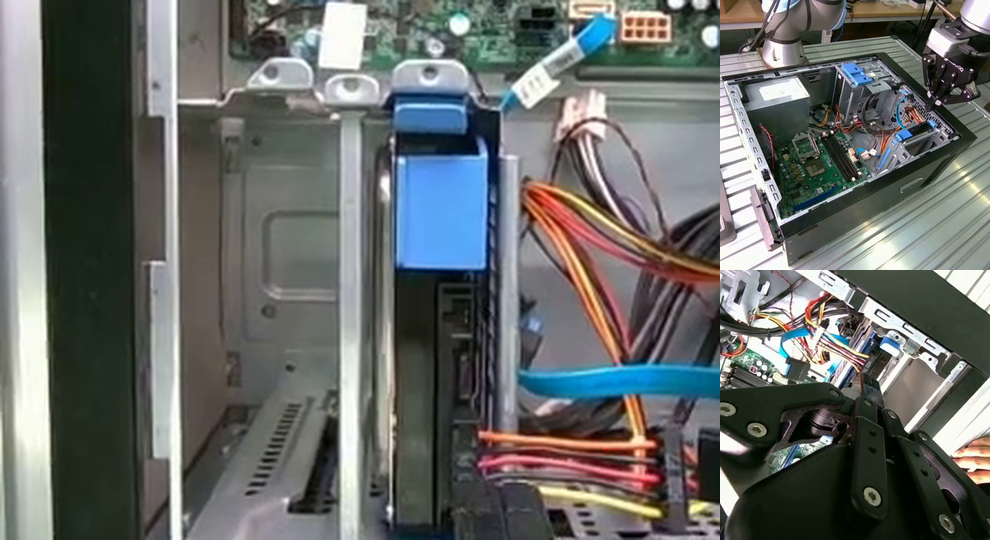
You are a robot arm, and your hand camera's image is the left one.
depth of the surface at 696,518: 278 mm
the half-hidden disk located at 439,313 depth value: 209 mm
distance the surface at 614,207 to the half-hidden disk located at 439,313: 135 mm
